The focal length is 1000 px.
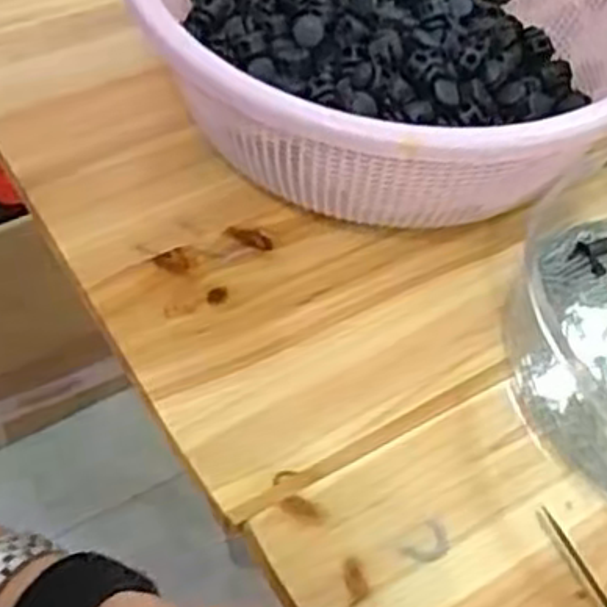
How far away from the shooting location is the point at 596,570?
0.408 m

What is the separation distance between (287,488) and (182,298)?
0.111 metres

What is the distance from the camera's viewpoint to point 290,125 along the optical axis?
1.393 ft

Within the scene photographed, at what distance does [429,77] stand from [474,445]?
18.1 centimetres

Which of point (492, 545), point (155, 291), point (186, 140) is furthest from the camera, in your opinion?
point (186, 140)

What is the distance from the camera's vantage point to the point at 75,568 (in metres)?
0.260

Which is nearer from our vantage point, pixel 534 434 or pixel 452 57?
pixel 534 434

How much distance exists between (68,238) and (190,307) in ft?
0.248

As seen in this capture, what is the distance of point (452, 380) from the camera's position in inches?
18.14

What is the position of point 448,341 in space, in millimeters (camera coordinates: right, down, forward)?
(69, 18, 474)

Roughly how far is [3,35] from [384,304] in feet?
0.932

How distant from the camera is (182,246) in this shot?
50.0 centimetres

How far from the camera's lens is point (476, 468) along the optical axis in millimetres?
433

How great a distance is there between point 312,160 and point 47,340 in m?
0.676

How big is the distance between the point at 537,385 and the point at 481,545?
85 mm

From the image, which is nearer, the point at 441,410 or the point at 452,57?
the point at 441,410

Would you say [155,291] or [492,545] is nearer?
[492,545]

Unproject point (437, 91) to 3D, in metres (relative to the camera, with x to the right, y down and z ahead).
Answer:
(0.067, -0.106, 0.492)

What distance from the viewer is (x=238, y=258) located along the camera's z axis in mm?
497

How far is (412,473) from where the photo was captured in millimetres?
429

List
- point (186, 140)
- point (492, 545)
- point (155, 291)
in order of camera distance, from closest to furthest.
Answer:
1. point (492, 545)
2. point (155, 291)
3. point (186, 140)

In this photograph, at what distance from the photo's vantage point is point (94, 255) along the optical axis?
0.494 metres

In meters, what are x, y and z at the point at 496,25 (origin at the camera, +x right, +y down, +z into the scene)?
(0.113, -0.162, 0.572)
